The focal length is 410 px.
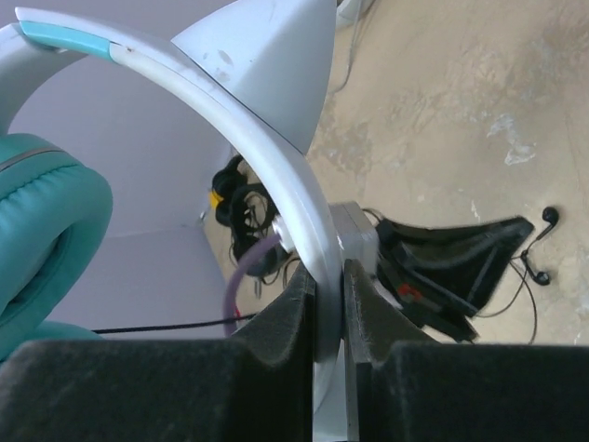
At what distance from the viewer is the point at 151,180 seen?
94.8 cm

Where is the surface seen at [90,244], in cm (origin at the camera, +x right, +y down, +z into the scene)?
(-7.6, 0.9, 16.0)

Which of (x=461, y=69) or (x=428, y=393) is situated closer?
(x=428, y=393)

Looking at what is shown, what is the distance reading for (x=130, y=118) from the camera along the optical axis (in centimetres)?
78.1

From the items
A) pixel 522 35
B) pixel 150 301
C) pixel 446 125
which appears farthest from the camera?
pixel 150 301

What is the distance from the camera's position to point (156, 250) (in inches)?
42.59

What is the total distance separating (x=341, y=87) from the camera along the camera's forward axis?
613 mm

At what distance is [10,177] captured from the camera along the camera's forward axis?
0.126 metres

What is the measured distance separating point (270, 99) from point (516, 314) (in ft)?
1.417

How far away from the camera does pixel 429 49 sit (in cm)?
48.0

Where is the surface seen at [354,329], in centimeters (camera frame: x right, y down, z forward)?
(1.3, 2.3, 8.4)

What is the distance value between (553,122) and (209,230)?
0.870 m

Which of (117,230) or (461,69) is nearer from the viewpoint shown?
(461,69)

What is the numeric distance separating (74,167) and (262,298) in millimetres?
782

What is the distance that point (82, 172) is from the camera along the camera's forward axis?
14.2 centimetres

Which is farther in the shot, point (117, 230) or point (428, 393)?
point (117, 230)

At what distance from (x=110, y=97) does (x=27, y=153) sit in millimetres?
668

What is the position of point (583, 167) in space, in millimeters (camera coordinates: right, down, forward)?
(277, -51, 359)

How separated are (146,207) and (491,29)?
0.847 m

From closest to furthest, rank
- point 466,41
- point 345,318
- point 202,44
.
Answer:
point 345,318
point 202,44
point 466,41

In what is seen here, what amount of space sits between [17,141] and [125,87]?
65.6cm

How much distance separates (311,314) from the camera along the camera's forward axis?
93 millimetres

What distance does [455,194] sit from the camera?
0.478m
